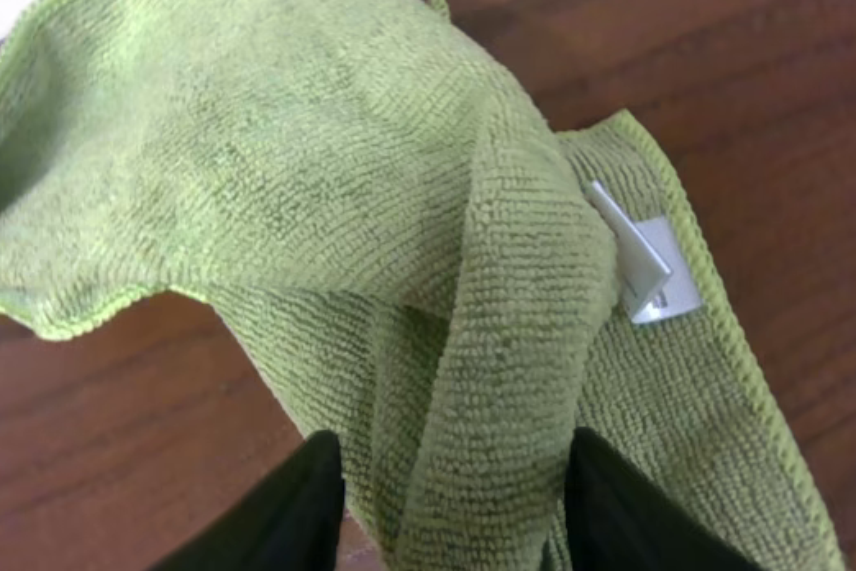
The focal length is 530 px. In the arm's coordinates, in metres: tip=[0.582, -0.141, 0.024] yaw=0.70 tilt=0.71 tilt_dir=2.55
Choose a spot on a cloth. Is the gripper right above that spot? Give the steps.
Cloth: pixel (251, 146)
Going straight down, the gripper lands at: (445, 472)
Error right in the picture ≈ -0.039 m
Error up in the picture ≈ 0.064 m
Picture right, in the arm's axes = (cos(yaw), sin(yaw)) = (cos(0.70), sin(0.70)) = (0.765, 0.644)
Picture up, in the arm's axes = (-sin(yaw), cos(yaw)) = (-0.644, 0.765)
Move = error right × picture right + error up × picture up = -0.039 × (0.765, 0.644) + 0.064 × (-0.644, 0.765) = (-0.071, 0.024) m
New position = tip + move = (0.582, -0.141) + (-0.071, 0.024) = (0.511, -0.117) m
Length of the move = √((-0.071)² + 0.024²) = 0.075 m
Lined up (within 0.02 m)? 0.075 ≥ 0.02, so no
